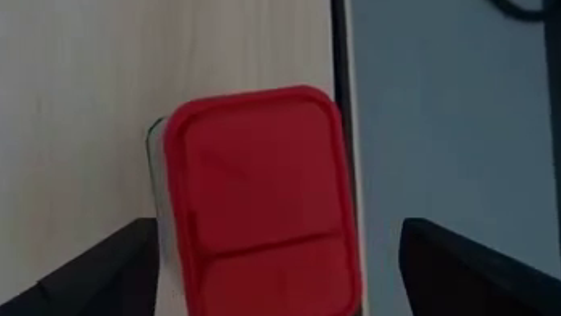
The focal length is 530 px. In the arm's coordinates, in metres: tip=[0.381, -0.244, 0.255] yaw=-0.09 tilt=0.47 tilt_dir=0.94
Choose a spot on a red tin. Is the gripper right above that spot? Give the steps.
Red tin: at (263, 215)
Where the gripper would land: (246, 227)
Error right in the picture ≈ 0.005 m
Error up in the picture ≈ 0.003 m
Picture right, in the arm's axes = (cos(yaw), sin(yaw)) = (cos(-0.09), sin(-0.09)) = (0.996, -0.090)
Picture up, in the arm's axes = (-sin(yaw), cos(yaw)) = (0.090, 0.996)
Move = error right × picture right + error up × picture up = 0.005 × (0.996, -0.090) + 0.003 × (0.090, 0.996) = (0.005, 0.003) m
Target = tip + move = (0.381, -0.244) + (0.005, 0.003) = (0.386, -0.241) m
Distance to move = √(0.005² + 0.003²) = 0.006 m
Lined up (within 0.02 m)? 0.006 < 0.02, so yes
